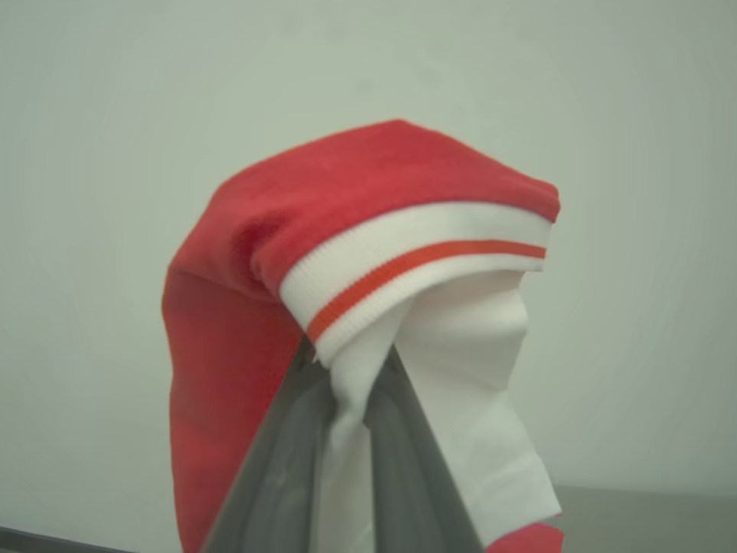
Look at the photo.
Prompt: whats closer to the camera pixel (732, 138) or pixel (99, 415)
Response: pixel (732, 138)

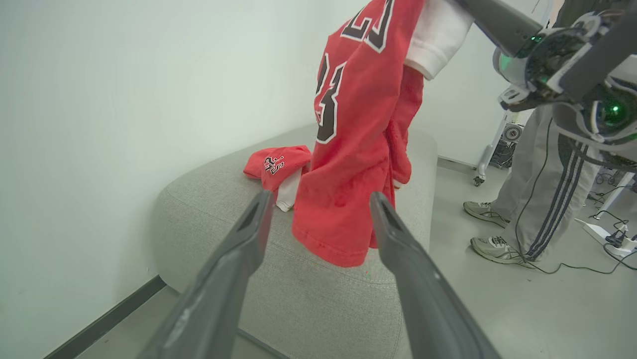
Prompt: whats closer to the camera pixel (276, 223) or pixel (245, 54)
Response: pixel (276, 223)

